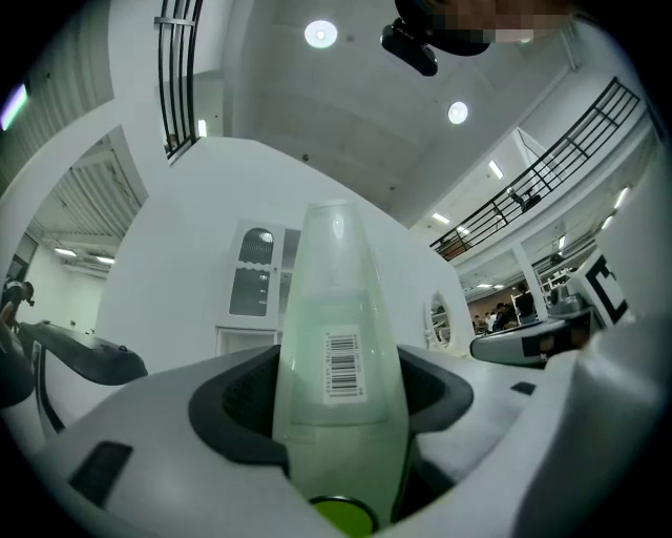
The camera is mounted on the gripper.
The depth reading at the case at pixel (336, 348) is 0.09 meters.
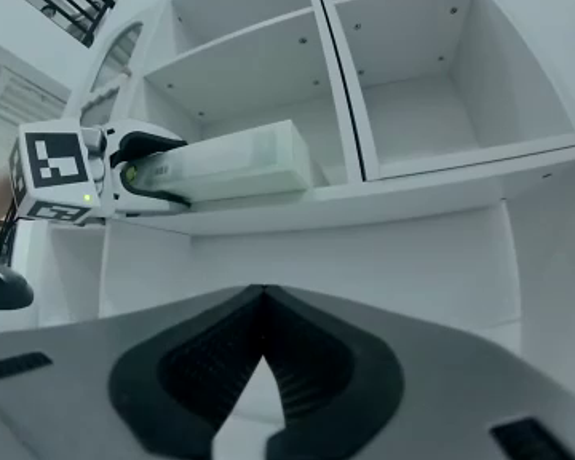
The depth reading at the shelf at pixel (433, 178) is 0.22 meters.
